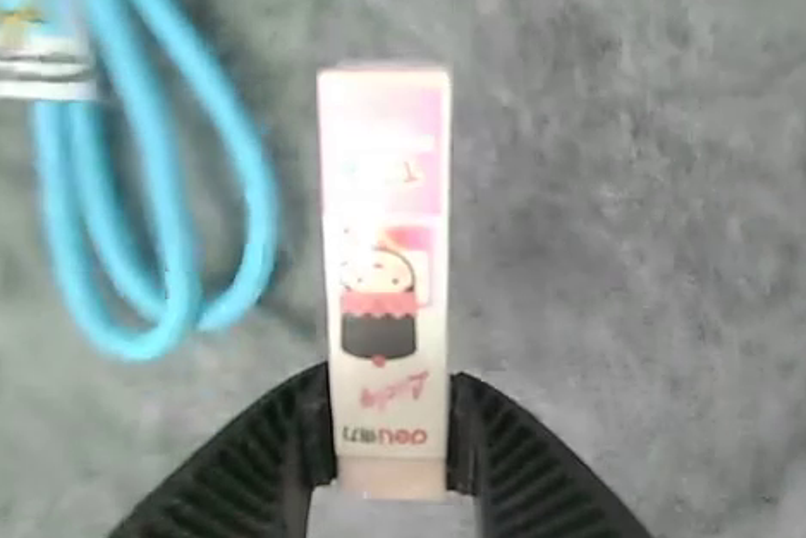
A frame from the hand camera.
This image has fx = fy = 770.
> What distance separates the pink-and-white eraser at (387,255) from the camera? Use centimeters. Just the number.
11.1
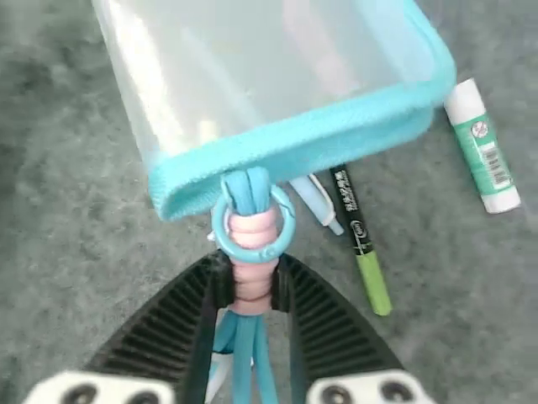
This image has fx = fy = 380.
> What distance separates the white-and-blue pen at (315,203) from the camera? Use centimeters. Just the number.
22.3
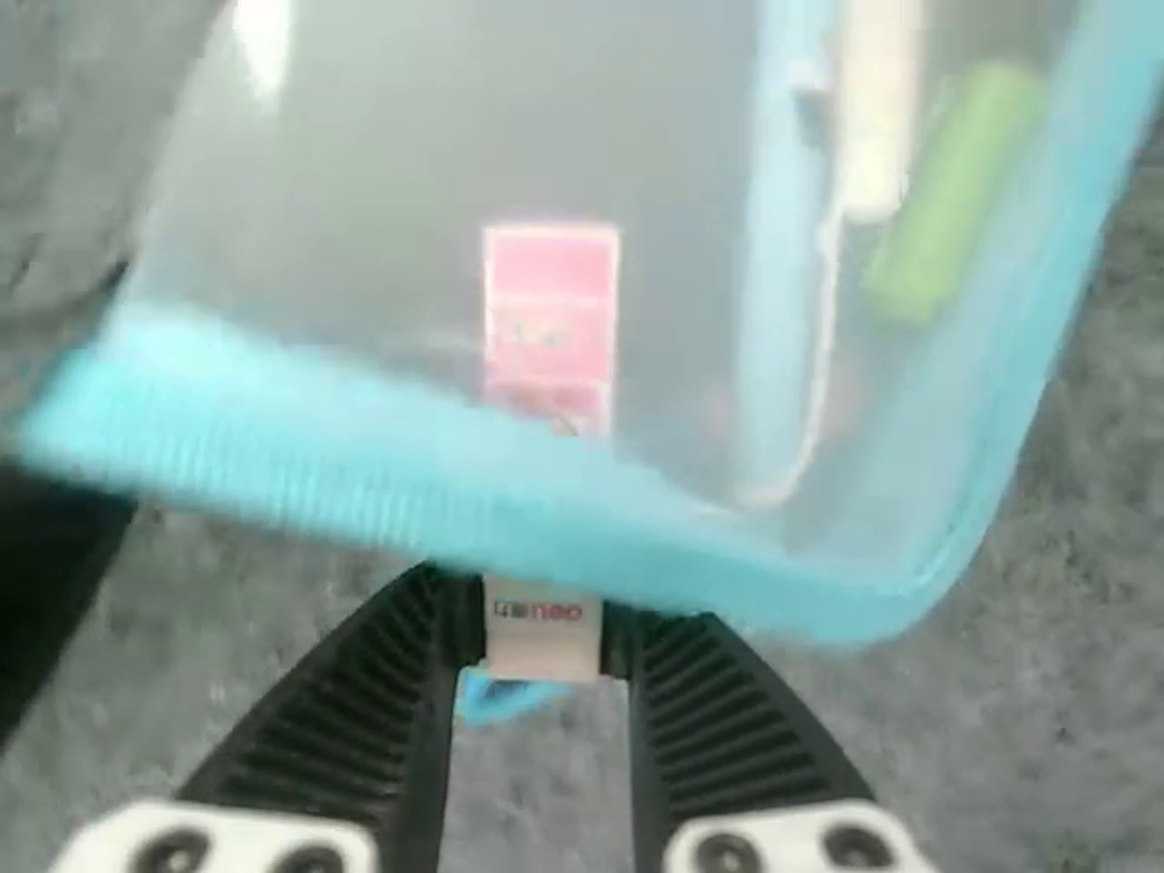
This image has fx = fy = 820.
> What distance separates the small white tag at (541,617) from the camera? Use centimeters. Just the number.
12.1
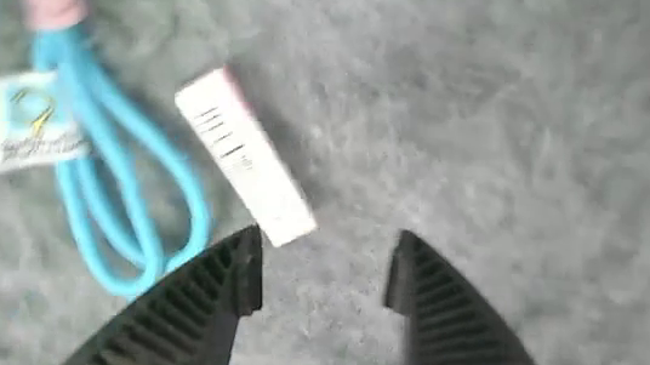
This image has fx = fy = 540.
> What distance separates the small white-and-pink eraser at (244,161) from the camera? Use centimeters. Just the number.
18.1
